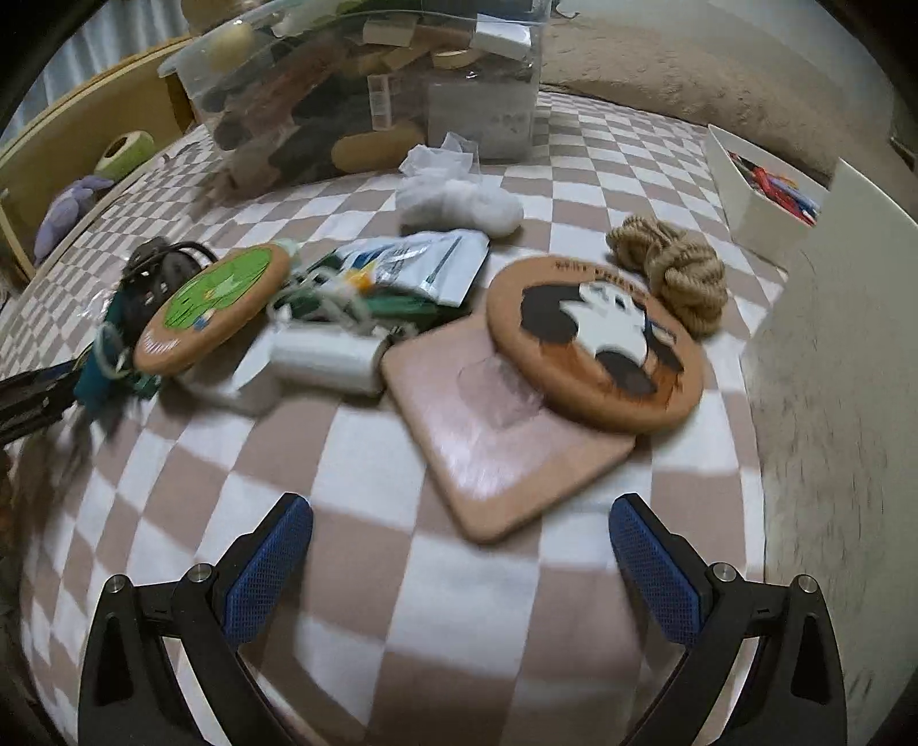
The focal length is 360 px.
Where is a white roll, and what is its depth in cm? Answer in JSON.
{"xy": [326, 356], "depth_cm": 12.0}
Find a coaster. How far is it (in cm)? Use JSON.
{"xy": [610, 358], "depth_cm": 11.3}
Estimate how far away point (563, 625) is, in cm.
8.5
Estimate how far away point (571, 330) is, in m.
0.119
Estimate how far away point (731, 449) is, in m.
0.110
